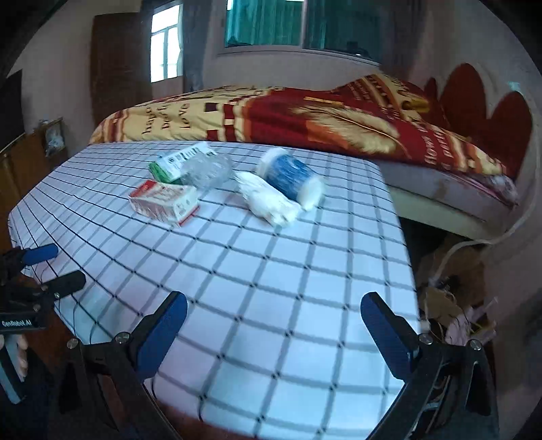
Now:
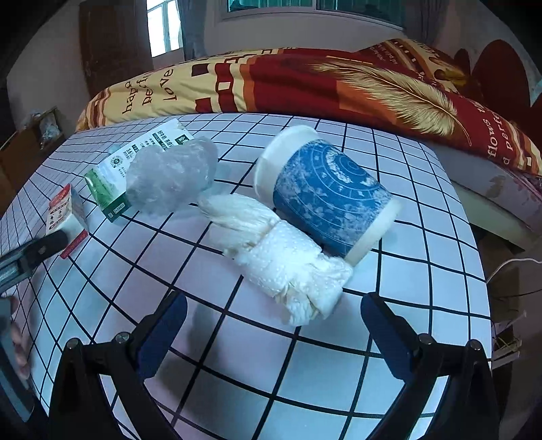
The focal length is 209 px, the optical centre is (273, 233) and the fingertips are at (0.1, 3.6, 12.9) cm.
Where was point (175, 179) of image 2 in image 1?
[216, 171]
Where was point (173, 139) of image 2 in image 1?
[205, 153]
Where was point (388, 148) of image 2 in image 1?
[338, 164]
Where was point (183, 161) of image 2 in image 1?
[220, 163]
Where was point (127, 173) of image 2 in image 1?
[181, 167]
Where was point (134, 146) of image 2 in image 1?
[182, 154]
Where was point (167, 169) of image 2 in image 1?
[212, 166]
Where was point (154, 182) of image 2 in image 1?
[203, 171]
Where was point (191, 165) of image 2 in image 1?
[223, 166]
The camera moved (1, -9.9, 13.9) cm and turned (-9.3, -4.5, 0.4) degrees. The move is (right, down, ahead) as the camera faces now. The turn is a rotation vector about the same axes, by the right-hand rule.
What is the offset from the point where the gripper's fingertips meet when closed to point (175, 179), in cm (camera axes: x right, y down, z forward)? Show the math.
Match in image 1: (216, 171)
Lens distortion: large, but it mostly cancels out here
Corrected for the turn = (216, 171) rotated by (9.3, 4.5, -0.4) degrees = (230, 134)
Shift in x = 230 - 175 = 55 px
Pixels from centre = 230 - 273 = -43 px
Depth = (focal length * move right - pixels from centre * move ahead) / shift = (209 * 1 - (-43) * 13.9) / 55 = (209 - (-597.7)) / 55 = 806.7 / 55 = 14.7 cm
Right of the camera ≈ -7.6 cm
Down from the camera ≈ -4.2 cm
Offset = (right, down, depth) - fingertips = (-7.6, -4.2, 14.7) - (0.1, 3.6, 12.9) = (-7.7, -7.8, 1.8) cm
Would the fingertips close on that exact spot? no
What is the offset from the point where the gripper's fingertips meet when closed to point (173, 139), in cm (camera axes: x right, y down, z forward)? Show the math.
Match in image 1: (205, 153)
Lens distortion: too large to triangulate
Estimated depth ≈ 19.5 cm
Right of the camera ≈ -11.0 cm
Down from the camera ≈ -10.4 cm
Offset = (right, down, depth) - fingertips = (-11.0, -10.4, 19.5) - (0.1, 3.6, 12.9) = (-11.1, -14.0, 6.6) cm
Would the fingertips close on that exact spot? no
